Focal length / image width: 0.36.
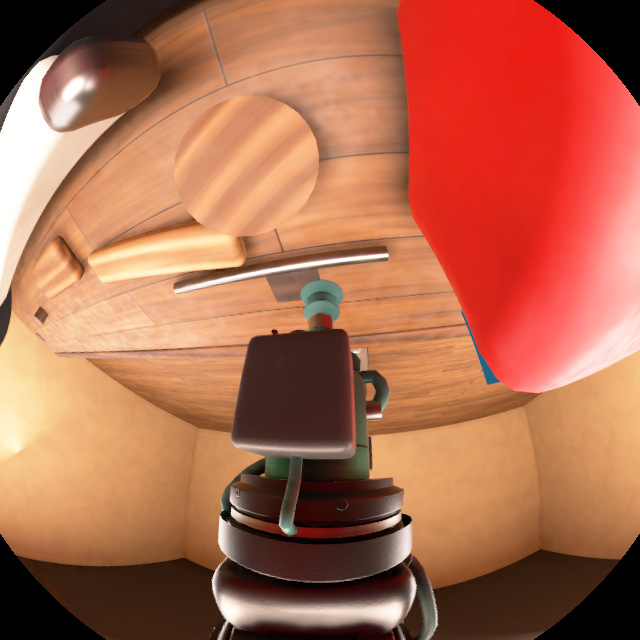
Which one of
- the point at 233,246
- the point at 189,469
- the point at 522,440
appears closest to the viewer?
the point at 233,246

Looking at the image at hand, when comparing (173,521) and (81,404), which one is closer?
(81,404)

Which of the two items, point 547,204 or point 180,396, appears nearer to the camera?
point 547,204

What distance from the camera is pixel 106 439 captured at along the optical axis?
1.997m

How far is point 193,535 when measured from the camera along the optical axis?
2641 mm

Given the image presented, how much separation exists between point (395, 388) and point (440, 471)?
8.433 feet

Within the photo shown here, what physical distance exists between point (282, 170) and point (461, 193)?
19.1cm

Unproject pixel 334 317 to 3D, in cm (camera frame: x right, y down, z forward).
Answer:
(0.8, -0.1, 12.7)

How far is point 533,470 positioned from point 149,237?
5461mm

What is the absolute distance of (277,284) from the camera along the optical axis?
1.429 ft

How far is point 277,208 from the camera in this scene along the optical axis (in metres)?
0.252

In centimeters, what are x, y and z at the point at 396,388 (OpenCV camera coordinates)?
(66.9, 59.9, 189.5)

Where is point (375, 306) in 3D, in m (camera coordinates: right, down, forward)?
(0.116, -0.028, 0.476)

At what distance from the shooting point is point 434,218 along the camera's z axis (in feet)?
0.599

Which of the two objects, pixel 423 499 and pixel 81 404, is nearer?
pixel 81 404

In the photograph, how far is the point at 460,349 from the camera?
139.3 centimetres

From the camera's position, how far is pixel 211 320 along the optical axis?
529 mm

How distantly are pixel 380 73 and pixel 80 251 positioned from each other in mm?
697

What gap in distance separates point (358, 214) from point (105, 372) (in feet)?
12.379

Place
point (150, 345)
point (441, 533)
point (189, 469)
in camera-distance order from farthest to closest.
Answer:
1. point (189, 469)
2. point (441, 533)
3. point (150, 345)

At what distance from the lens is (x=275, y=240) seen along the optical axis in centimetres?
35.9

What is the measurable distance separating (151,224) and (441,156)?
442mm

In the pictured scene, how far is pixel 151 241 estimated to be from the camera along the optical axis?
30.4 cm
